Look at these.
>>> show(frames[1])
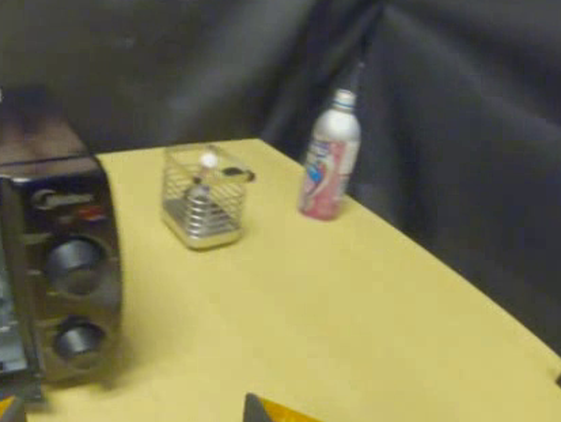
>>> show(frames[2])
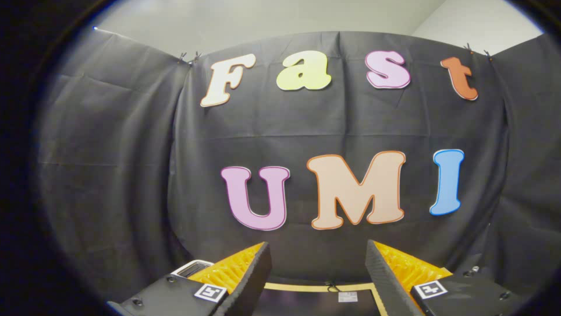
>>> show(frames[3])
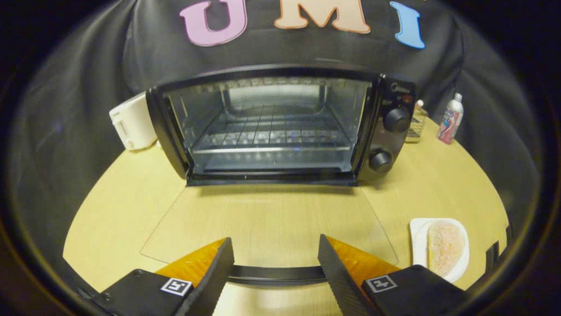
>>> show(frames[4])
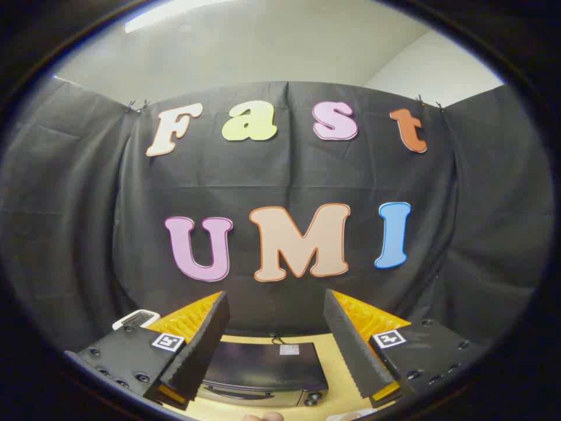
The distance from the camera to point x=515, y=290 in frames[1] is 33.0 in.
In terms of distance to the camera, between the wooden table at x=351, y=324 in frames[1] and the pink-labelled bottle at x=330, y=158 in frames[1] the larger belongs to the pink-labelled bottle.
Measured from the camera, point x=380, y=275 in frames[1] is 20.6 in away.
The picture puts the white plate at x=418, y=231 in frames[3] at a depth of 7.1 in.
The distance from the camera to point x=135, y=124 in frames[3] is 13.9 in.
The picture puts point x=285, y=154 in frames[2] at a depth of 27.7 in.
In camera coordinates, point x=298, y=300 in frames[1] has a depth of 17.5 in.
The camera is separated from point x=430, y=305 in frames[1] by 19.2 in.
